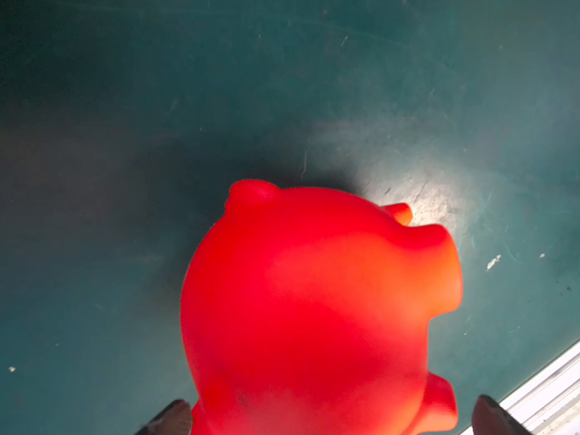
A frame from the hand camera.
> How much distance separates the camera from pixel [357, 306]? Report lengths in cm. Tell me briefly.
Estimated at 9.2cm.
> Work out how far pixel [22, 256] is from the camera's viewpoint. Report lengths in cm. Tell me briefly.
Close to 16.3cm.
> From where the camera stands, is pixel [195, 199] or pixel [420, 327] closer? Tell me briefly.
It's pixel [420, 327].
